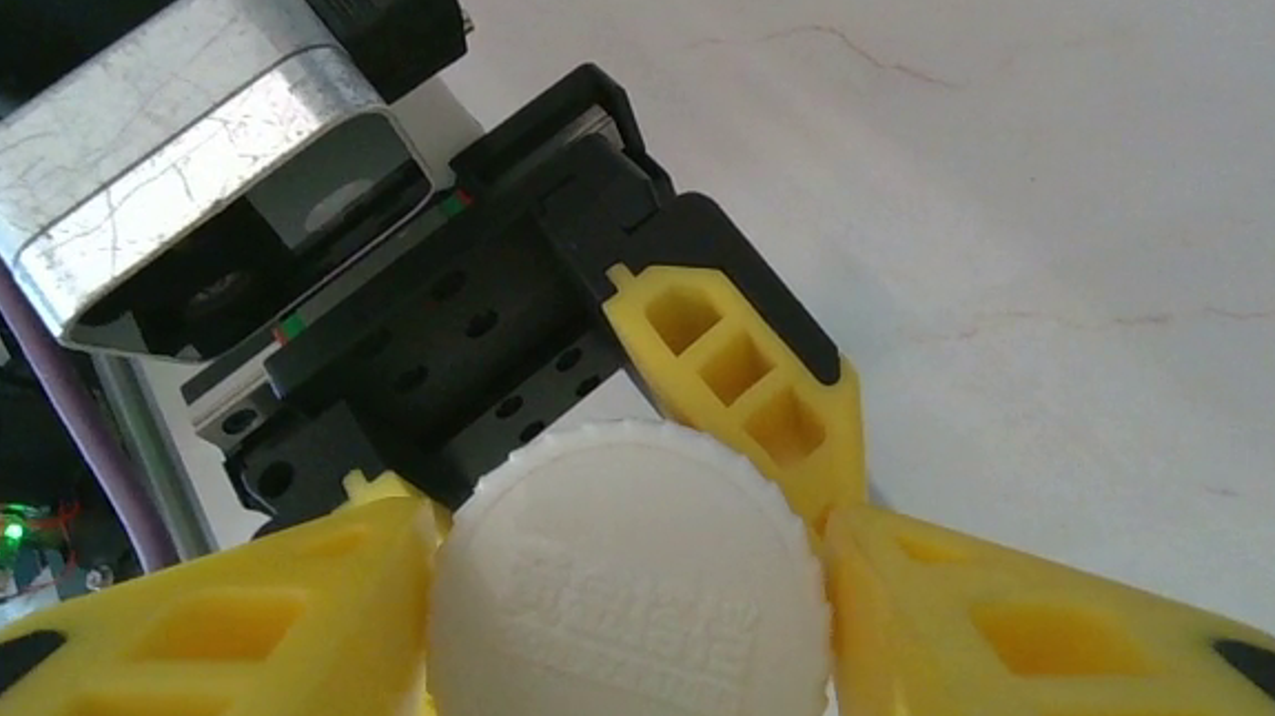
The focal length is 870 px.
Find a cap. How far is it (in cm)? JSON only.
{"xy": [633, 601], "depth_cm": 8.0}
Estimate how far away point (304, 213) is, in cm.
11.0
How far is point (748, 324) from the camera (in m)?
0.14
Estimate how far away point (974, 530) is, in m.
0.32
